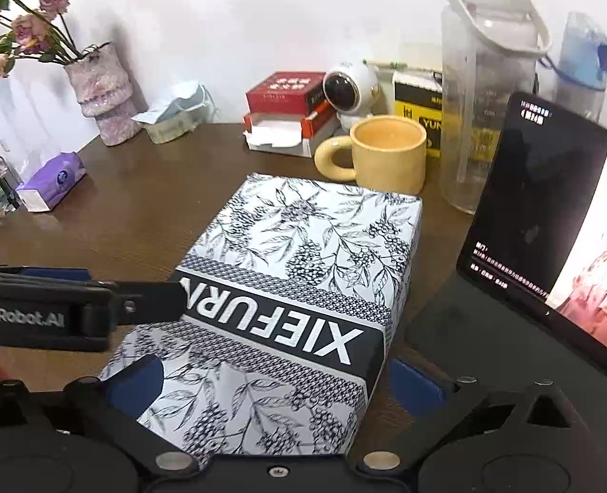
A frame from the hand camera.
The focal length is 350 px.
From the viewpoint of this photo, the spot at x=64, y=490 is 3.6 cm away.
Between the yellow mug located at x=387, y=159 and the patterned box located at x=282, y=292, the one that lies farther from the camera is the yellow mug.
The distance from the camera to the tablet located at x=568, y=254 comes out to 25.4 cm.
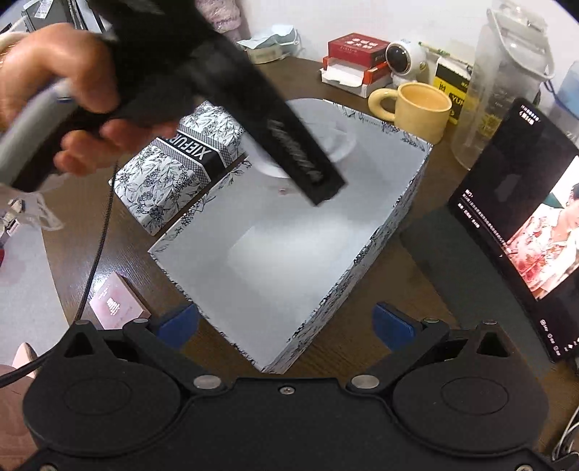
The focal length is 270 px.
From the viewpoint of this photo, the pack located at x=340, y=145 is 17.6 cm away.
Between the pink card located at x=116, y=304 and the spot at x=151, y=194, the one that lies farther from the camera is the spot at x=151, y=194.
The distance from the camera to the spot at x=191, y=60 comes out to 7.6 cm.
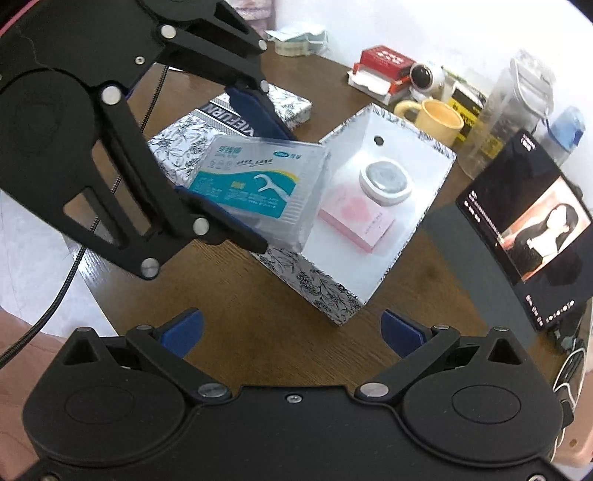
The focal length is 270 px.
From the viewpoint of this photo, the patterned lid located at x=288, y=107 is 47.8 cm away.
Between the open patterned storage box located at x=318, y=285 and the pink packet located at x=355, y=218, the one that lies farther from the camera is the pink packet.
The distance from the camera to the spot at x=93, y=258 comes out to 36.5 cm.
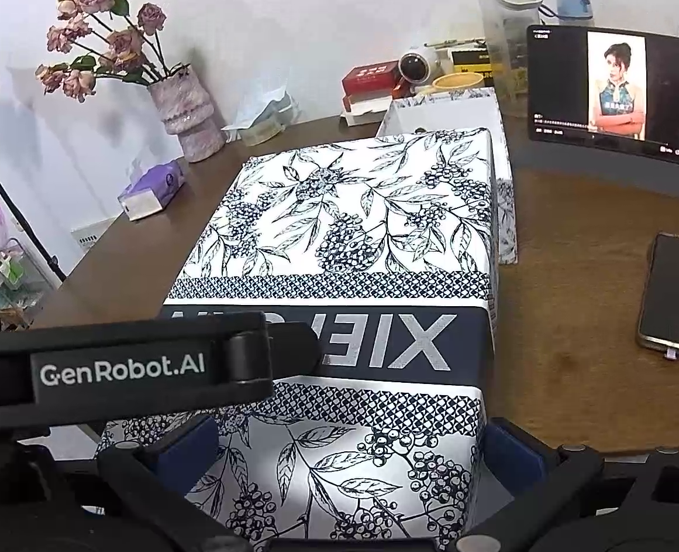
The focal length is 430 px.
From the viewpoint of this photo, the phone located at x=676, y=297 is 32.0 cm away.
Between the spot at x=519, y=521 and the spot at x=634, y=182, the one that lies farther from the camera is the spot at x=634, y=182.
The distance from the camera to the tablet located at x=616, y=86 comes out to 51.3 cm.
